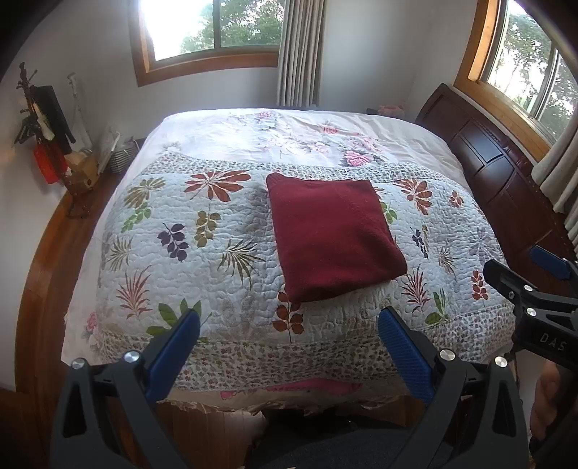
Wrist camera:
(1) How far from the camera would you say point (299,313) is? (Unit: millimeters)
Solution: Roughly 394 mm.
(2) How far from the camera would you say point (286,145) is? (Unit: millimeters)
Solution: Roughly 1041 mm.
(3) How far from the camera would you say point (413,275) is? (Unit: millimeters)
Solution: Roughly 442 mm.
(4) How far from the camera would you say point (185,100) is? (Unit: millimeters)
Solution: Roughly 1603 mm.
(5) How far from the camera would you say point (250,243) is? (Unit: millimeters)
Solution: Roughly 465 mm.
